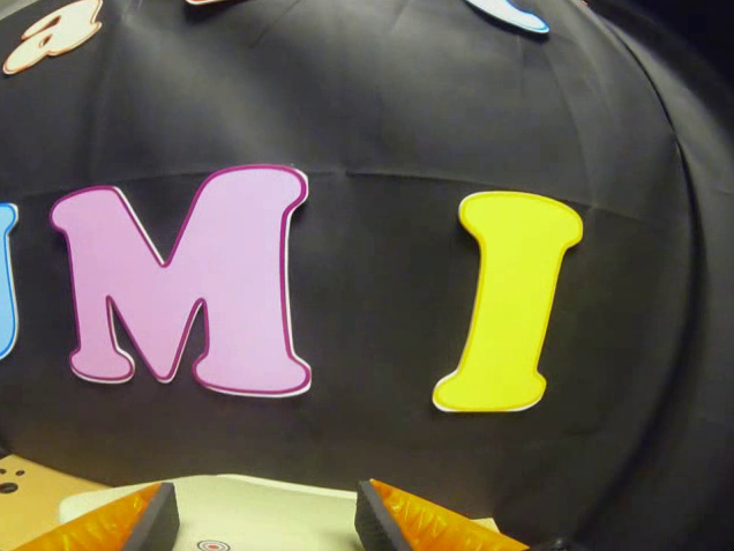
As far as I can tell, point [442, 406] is 422 mm from the camera.
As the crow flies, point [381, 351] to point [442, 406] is 114 mm.
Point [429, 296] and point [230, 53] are 418 mm apart.
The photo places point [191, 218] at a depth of 381 mm.
